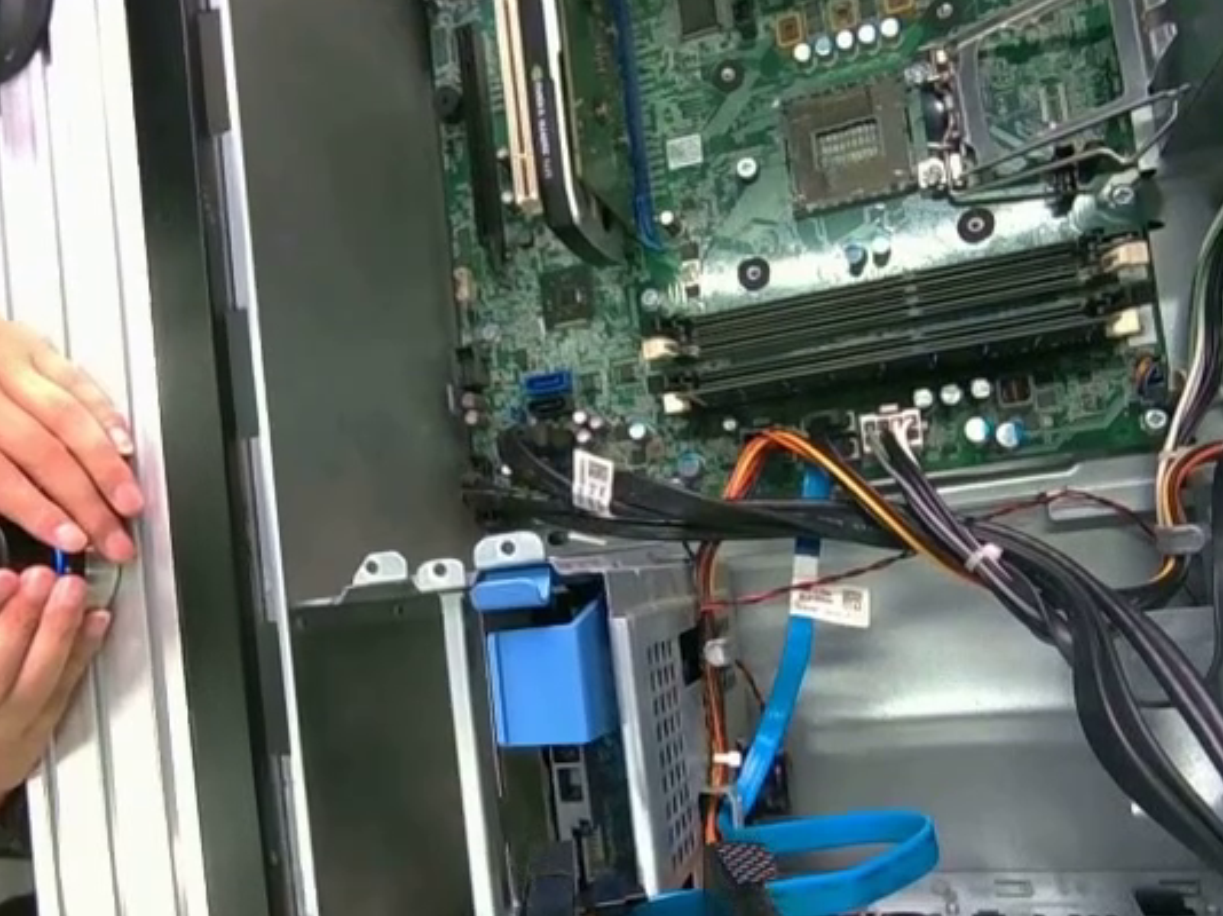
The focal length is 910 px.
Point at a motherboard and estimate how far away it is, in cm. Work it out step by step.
Pixel: (827, 202)
Edges: (452, 230), (1146, 230)
Size in pixels = 1146 - 452 = 694 px
Actual size ≈ 24.8 cm
Depth = focal length × actual size / size in pixels = 910 × 24.8 / 694 = 32.5 cm
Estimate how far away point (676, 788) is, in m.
0.238
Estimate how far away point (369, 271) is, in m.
0.300
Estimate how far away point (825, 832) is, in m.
0.217
